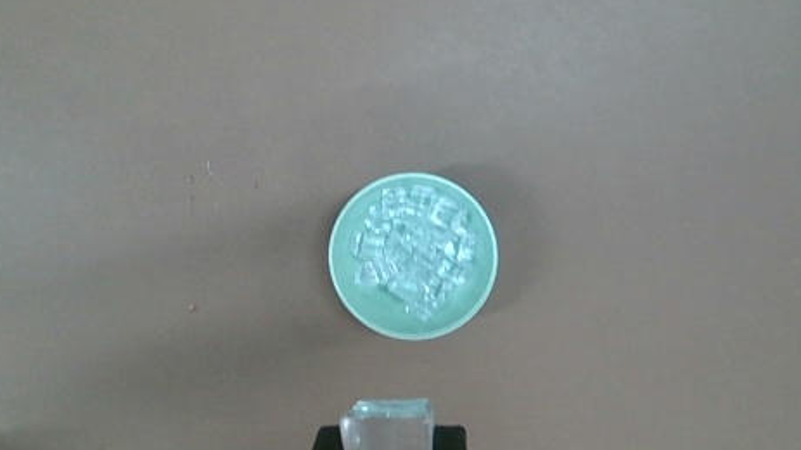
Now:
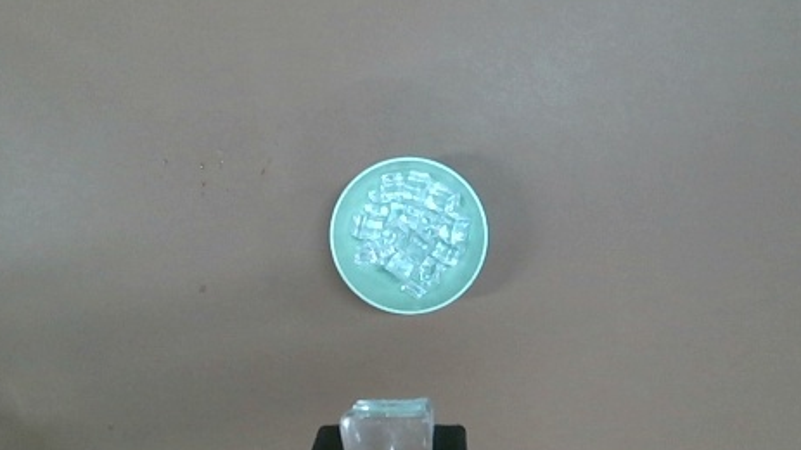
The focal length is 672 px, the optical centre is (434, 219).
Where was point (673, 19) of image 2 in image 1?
[696, 19]
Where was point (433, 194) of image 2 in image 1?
[438, 210]
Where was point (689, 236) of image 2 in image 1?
[709, 250]
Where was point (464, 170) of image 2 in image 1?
[471, 183]
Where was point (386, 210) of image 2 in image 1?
[388, 227]
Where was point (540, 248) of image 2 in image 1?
[552, 264]
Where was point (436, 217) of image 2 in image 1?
[442, 234]
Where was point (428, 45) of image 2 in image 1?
[431, 48]
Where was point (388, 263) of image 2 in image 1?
[391, 284]
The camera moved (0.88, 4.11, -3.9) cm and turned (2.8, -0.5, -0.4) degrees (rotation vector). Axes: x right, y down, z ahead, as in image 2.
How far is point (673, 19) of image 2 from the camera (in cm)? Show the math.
Match in image 1: (696, 19)
Lens distortion: small
With the camera's turn undone = (696, 19) rotated by (-2.8, 0.5, 0.4) degrees = (701, 55)
Disparity in y = 55 − 19 = 36 px
Pixels from centre = 55 − 219 = -164 px
Depth = (focal length × move down − pixels from centre × move ahead) / disparity = (672 × 4.11 − (-164) × (-3.9)) / 36 = (2761.92 − 639.6) / 36 = 2122.32 / 36 = 59.0 cm
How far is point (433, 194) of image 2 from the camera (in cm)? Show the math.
Match in image 1: (438, 210)
Lens distortion: small
With the camera's turn undone = (438, 210) rotated by (-2.8, 0.5, 0.4) degrees = (444, 243)
Disparity in y = 243 − 194 = 49 px
Pixels from centre = 243 − 219 = 24 px
Depth = (focal length × move down − pixels from centre × move ahead) / disparity = (672 × 4.11 − 24 × (-3.9)) / 49 = (2761.92 − (-93.6)) / 49 = 2855.52 / 49 = 58.3 cm
